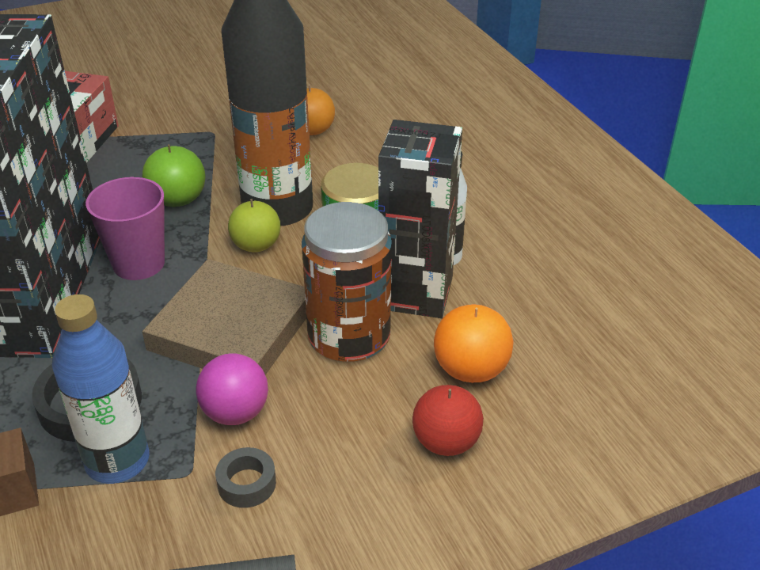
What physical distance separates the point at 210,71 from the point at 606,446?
2.830 ft

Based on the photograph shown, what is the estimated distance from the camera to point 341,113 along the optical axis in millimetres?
1333

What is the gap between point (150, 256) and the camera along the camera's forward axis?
1.04m

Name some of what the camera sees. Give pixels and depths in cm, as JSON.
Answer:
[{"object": "ball", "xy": [232, 389], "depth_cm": 85.0}, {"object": "box", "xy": [420, 212], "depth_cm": 92.3}]

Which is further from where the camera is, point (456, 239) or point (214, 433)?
point (456, 239)

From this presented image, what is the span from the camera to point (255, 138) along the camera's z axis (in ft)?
3.46

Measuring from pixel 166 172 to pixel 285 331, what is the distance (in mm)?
281

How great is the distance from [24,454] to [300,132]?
1.515 feet

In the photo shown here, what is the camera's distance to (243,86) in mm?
1015

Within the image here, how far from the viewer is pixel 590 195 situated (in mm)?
1180

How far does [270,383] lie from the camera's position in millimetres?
935

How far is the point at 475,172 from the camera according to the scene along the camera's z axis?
1.22 m

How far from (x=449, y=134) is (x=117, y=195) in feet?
1.27

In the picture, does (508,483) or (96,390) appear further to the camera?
(508,483)

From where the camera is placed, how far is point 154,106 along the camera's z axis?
53.03 inches

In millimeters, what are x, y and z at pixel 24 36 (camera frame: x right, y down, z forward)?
(-340, -238, 903)

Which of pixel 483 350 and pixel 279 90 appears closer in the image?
pixel 483 350

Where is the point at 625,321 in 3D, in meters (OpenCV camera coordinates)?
(0.260, 0.039, 1.004)
